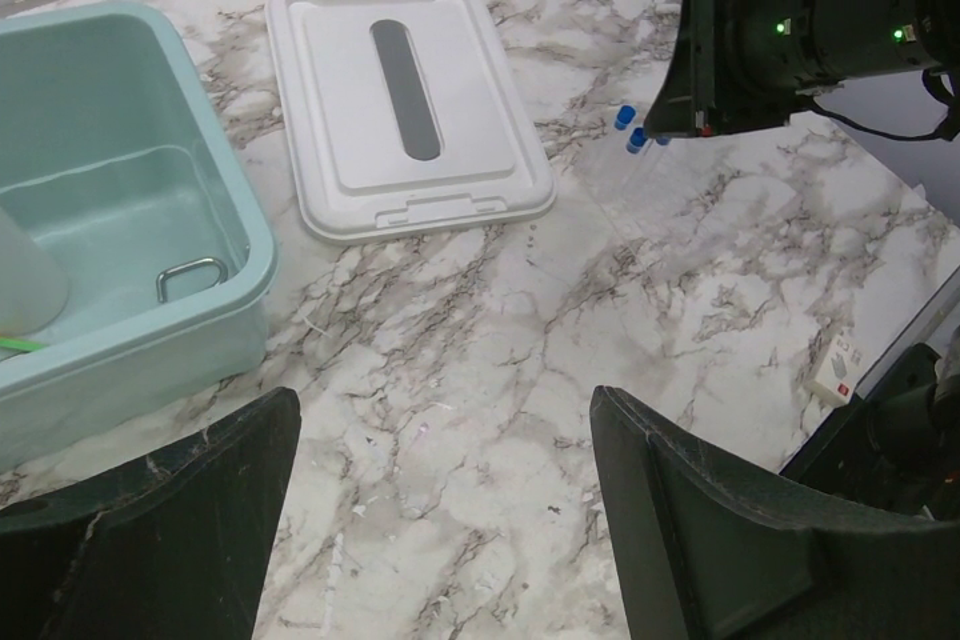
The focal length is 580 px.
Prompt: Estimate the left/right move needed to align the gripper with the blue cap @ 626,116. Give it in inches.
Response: right by 5.0

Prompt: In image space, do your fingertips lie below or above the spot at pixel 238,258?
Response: below

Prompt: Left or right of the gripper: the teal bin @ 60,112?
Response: left

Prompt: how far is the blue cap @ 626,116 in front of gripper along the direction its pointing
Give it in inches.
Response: 13.1

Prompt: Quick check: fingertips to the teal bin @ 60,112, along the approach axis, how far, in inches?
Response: 10.0

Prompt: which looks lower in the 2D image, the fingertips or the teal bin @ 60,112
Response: the fingertips

